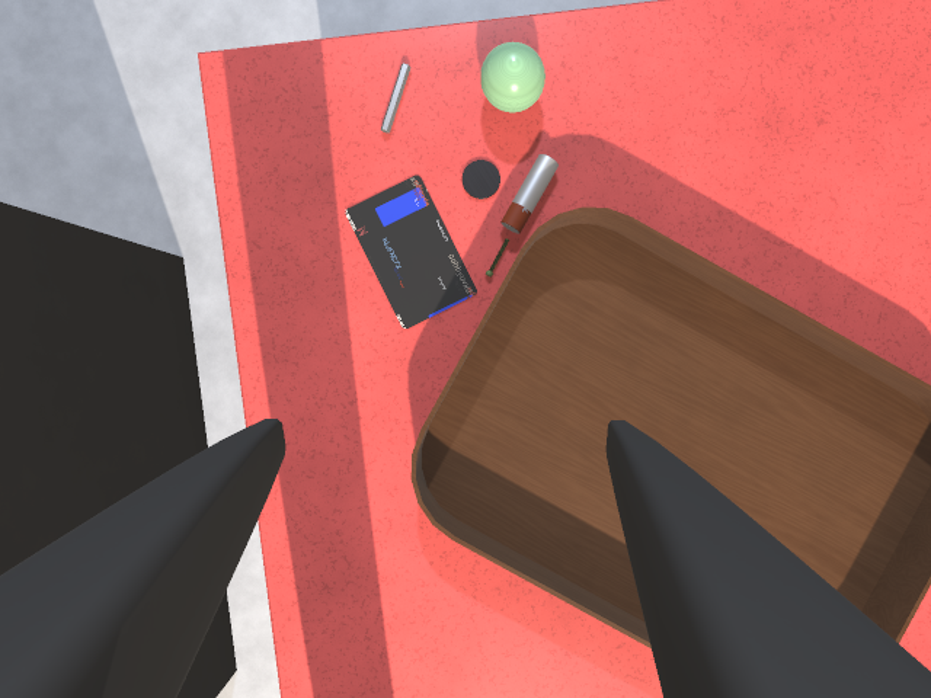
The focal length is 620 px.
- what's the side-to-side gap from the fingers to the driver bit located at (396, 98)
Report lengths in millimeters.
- 53 mm left
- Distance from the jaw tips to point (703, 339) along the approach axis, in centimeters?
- 25.9 cm
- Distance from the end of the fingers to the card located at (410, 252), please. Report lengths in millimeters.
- 286 mm
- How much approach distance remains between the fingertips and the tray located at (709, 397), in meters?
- 0.244 m
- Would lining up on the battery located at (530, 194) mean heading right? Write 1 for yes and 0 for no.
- 1
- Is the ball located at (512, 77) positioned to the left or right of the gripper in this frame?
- right
